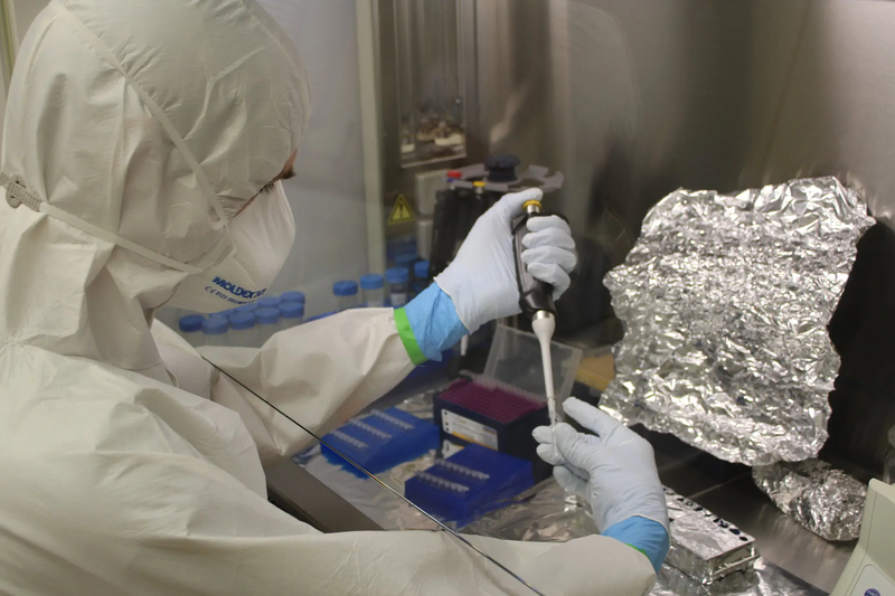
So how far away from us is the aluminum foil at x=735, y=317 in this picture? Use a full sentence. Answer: The range from the camera to the aluminum foil at x=735, y=317 is 1146 mm.
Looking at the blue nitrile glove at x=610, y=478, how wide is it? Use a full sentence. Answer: Edge to edge, the blue nitrile glove at x=610, y=478 spans 83 mm.
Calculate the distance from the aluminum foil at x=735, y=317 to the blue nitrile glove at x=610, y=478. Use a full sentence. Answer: The direct distance between the aluminum foil at x=735, y=317 and the blue nitrile glove at x=610, y=478 works out to 261 mm.
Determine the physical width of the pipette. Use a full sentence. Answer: Measured across, the pipette comes to 38 mm.
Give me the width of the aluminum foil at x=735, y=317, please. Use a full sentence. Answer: The true width of the aluminum foil at x=735, y=317 is 308 mm.
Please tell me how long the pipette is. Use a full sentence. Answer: The estimated length of the pipette is 271 mm.
